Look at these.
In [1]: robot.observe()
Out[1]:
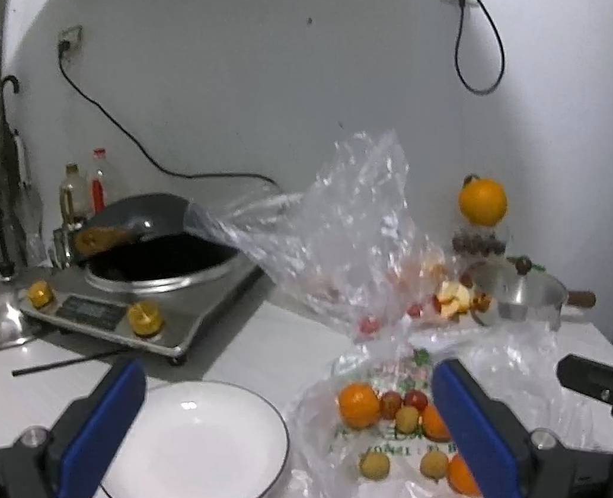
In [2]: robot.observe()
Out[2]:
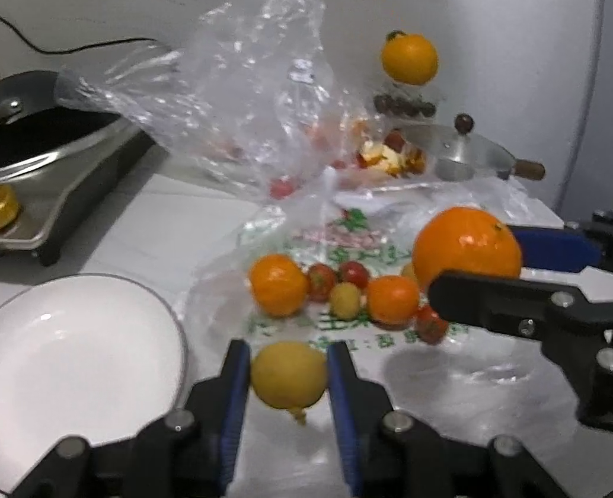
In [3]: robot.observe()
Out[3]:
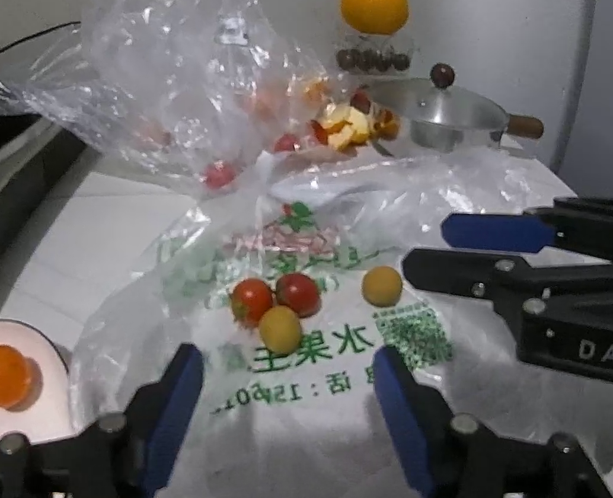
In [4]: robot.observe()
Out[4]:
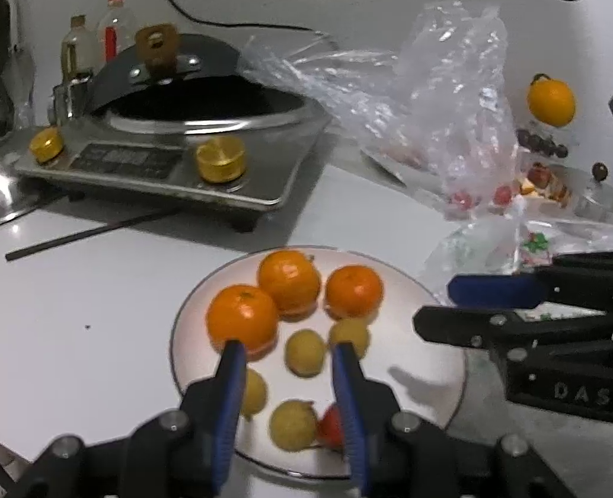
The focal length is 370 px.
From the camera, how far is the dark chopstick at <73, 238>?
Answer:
31.0cm
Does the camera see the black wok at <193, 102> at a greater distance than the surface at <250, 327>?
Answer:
Yep
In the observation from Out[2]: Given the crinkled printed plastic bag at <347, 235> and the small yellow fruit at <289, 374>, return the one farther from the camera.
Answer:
The crinkled printed plastic bag
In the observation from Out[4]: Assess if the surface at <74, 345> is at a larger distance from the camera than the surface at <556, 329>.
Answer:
Yep
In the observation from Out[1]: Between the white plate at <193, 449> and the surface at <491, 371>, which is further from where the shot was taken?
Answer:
The surface at <491, 371>
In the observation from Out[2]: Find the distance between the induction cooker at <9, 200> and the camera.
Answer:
22.5cm
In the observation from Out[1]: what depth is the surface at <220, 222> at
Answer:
57.6cm
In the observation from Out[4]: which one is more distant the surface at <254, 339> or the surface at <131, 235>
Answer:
The surface at <131, 235>
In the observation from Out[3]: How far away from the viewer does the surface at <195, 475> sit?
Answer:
14.6cm
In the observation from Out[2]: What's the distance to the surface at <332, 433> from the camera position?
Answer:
19.0cm
